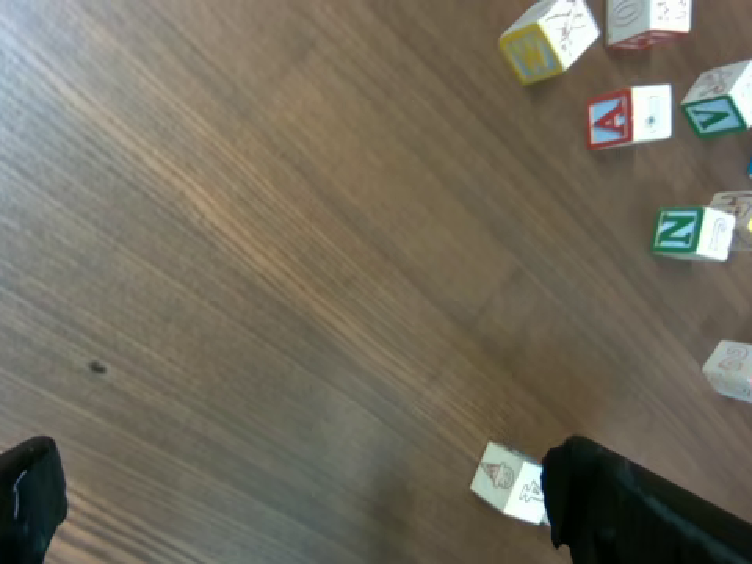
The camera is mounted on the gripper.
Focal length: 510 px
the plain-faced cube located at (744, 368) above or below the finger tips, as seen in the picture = above
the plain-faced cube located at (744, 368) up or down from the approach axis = down
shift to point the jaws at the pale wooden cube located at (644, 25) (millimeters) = 182 right, then 78 up
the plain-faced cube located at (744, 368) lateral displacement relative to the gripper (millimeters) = 294 right
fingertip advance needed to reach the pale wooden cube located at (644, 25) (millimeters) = 239
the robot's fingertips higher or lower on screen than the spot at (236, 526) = higher
